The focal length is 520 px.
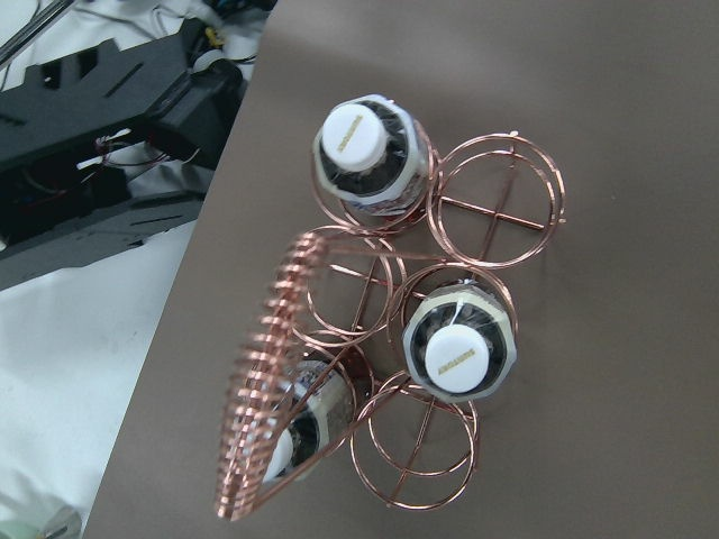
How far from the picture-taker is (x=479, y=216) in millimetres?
457

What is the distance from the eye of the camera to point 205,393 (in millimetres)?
535

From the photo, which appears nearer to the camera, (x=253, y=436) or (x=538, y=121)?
(x=253, y=436)

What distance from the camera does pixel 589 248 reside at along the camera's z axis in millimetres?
433

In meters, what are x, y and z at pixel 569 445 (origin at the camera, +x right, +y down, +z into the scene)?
(0.177, 0.146, 0.441)

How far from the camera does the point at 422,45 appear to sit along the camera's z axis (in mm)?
466

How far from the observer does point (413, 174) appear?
0.37 m

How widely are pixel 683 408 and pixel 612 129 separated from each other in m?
0.23

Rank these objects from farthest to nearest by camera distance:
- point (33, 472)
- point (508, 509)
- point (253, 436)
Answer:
1. point (33, 472)
2. point (508, 509)
3. point (253, 436)

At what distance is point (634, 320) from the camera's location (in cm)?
42.5

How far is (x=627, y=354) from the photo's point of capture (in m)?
0.43

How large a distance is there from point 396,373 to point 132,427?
29.9cm

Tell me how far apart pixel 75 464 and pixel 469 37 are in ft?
2.30

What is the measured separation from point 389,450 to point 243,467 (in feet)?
0.67

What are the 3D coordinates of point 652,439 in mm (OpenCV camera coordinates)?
(237, 136, 424)

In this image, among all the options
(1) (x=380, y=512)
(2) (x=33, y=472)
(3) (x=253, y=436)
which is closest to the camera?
(3) (x=253, y=436)

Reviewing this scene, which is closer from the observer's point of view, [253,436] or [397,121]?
[253,436]

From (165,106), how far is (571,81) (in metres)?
0.41

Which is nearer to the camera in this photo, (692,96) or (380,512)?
(692,96)

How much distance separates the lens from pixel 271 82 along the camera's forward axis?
50.6cm

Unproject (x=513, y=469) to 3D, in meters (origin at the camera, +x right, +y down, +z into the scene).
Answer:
(0.134, 0.172, 0.454)

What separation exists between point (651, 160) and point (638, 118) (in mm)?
35

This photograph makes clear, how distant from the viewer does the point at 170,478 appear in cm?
55.0
